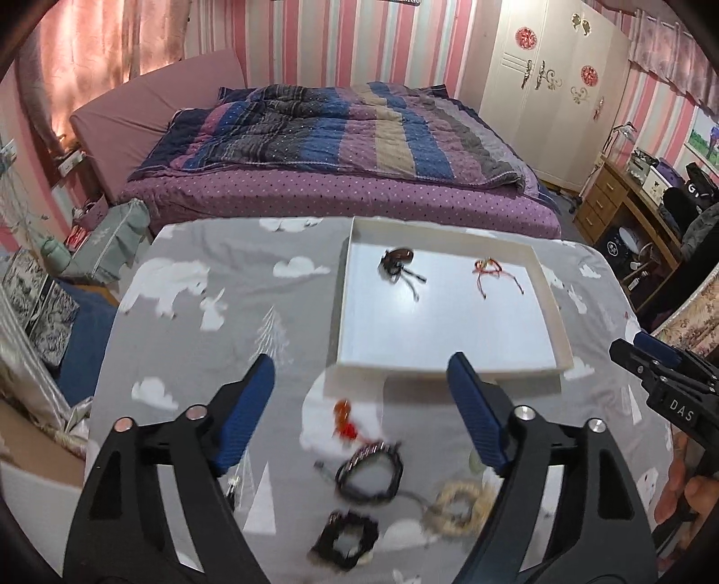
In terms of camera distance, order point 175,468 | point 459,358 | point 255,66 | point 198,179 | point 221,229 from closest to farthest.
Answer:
point 175,468 < point 459,358 < point 221,229 < point 198,179 < point 255,66

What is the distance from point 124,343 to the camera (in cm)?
28.1

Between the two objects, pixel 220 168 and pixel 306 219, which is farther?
pixel 220 168

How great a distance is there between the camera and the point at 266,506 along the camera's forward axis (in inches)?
7.99

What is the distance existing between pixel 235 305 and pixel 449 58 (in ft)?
9.57

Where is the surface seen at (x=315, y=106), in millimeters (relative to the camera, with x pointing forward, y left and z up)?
(1376, 258, 1058)

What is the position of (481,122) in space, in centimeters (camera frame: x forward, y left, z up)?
(167.3, -91.1, 122.4)

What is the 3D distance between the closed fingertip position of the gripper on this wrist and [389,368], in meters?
0.16

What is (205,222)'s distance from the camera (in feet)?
1.43

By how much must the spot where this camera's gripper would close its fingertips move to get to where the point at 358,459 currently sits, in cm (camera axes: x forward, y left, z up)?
(11.0, 0.0, -13.8)

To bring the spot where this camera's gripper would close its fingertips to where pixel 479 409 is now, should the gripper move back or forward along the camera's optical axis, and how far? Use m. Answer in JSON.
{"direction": "back", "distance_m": 0.052}

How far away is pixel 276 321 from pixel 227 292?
0.09 m

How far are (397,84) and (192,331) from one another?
2.77m

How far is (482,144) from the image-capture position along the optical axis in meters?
1.32

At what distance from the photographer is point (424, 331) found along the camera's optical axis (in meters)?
0.35

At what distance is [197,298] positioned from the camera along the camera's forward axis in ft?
1.13

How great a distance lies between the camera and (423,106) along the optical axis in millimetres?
1733

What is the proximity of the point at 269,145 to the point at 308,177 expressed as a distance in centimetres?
28.3

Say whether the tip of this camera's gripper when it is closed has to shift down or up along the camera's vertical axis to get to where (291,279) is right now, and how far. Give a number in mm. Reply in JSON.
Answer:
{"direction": "up", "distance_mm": 44}

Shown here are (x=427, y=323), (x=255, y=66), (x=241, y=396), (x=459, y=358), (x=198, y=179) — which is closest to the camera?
(x=241, y=396)

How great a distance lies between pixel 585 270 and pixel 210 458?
0.68 m

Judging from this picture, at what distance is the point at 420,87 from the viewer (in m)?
2.21

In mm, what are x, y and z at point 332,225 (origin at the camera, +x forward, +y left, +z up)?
(454, 44, 102)

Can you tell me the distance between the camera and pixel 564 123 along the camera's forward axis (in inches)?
68.55

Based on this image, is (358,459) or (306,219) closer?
(358,459)

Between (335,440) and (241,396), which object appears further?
(335,440)
